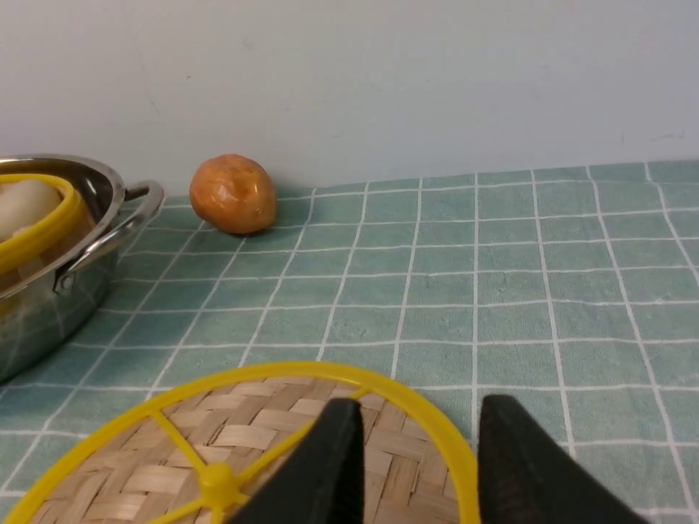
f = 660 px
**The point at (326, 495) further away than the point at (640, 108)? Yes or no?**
no

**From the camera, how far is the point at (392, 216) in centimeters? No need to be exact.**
~52 cm

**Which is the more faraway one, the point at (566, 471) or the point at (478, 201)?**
the point at (478, 201)

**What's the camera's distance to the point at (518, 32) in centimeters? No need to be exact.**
~48 cm

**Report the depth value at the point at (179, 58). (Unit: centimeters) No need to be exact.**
~54 cm

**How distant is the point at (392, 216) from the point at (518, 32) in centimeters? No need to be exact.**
~16 cm

